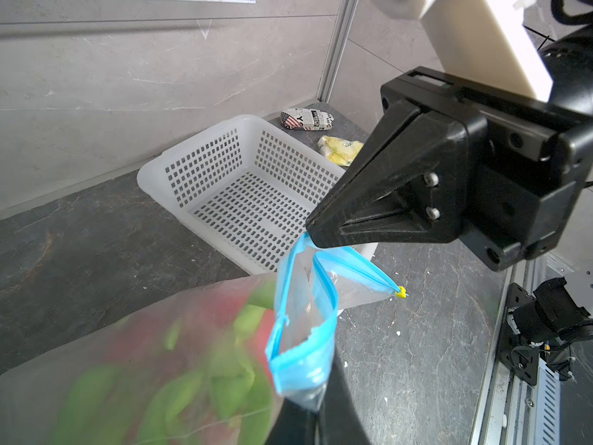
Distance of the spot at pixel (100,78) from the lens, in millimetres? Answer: ~418 mm
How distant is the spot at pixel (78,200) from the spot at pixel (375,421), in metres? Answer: ~0.573 m
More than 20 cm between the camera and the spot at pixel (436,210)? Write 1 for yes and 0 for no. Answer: 0
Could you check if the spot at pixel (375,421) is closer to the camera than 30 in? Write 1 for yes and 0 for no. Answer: 1
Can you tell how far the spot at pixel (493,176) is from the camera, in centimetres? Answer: ~9.6 cm
